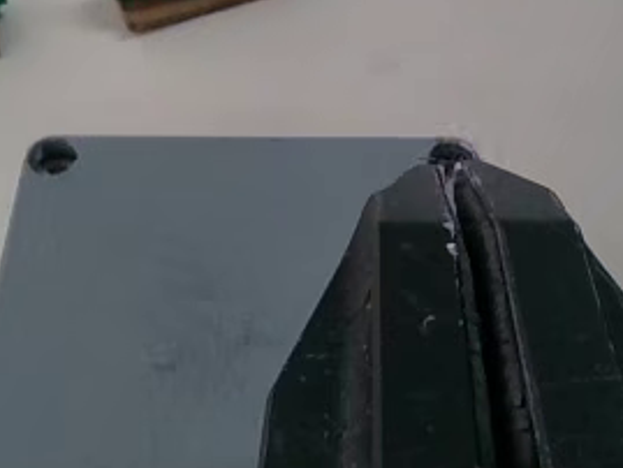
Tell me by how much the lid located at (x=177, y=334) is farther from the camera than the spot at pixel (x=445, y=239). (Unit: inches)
Around 2.2 inches deeper.
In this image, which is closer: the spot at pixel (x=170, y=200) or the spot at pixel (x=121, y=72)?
That's the spot at pixel (x=170, y=200).
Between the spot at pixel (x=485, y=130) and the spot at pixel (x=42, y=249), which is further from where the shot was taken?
The farther one is the spot at pixel (x=485, y=130).
